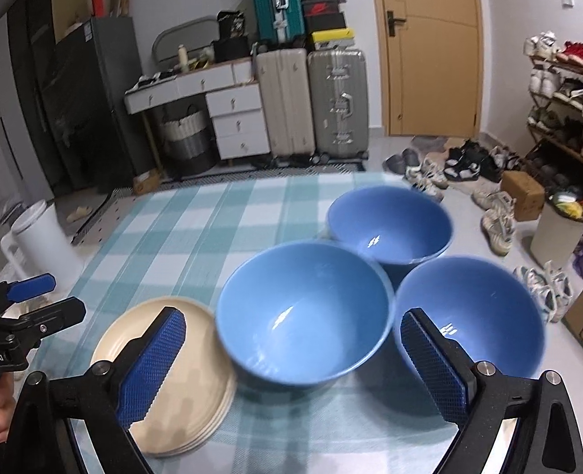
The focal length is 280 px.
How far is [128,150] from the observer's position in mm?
1907

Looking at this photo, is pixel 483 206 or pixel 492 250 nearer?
pixel 492 250

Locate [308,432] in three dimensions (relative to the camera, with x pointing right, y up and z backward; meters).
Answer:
(0.018, -0.208, -0.237)

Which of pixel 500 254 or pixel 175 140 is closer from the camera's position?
pixel 500 254

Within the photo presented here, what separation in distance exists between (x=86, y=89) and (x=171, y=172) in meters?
1.121

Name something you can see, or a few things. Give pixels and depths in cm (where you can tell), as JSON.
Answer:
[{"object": "white bin", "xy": [556, 242]}, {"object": "door", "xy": [432, 30], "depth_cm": 166.6}, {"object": "shoe rack", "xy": [579, 106]}, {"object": "blue-checked cloth", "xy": [200, 230], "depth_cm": 54.7}]

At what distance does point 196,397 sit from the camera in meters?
0.251

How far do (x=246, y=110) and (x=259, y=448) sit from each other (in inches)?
74.26

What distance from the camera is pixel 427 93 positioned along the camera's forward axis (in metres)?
2.085

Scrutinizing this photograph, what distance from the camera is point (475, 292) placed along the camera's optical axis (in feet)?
0.910

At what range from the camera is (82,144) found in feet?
6.098

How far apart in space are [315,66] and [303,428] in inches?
71.02

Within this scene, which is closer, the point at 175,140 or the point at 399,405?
the point at 399,405

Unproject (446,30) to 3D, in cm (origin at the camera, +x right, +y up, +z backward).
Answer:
(140.5, 186.9, -164.3)

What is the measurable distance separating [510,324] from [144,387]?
1.147ft

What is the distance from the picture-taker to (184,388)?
10.18 inches

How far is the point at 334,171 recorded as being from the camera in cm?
177.2

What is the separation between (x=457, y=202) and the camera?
4.395 ft
